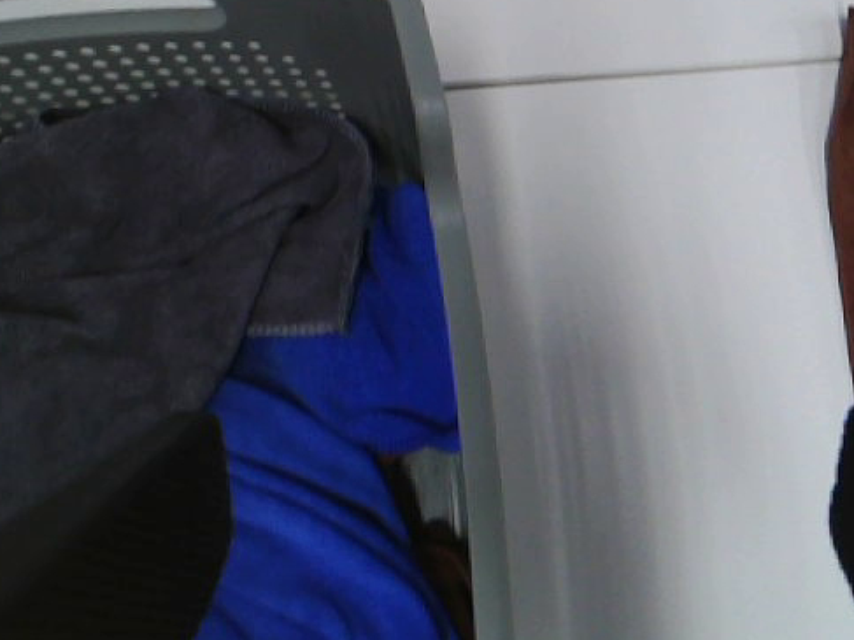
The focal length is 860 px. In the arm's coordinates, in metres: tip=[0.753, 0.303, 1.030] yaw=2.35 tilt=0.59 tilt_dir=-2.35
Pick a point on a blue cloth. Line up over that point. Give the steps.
Blue cloth: at (327, 614)
Going straight down, the gripper lands at: (521, 450)
Gap right in the picture ≈ -0.075 m
Gap up in the picture ≈ -0.061 m
Picture right, in the arm's axes = (cos(yaw), sin(yaw)) = (cos(2.35), sin(2.35)) = (-0.703, 0.711)
Picture up, in the arm's axes = (-sin(yaw), cos(yaw)) = (-0.711, -0.703)
Move = gap right × picture right + gap up × picture up = -0.075 × (-0.703, 0.711) + (-0.061) × (-0.711, -0.703) = (0.096, -0.010) m
New position = tip + move = (0.753, 0.303) + (0.096, -0.010) = (0.849, 0.293) m
Distance to move = √(0.096² + (-0.010)²) = 0.097 m
Lined up before moving (within 0.02 m)? 0.097 ≥ 0.02, so no
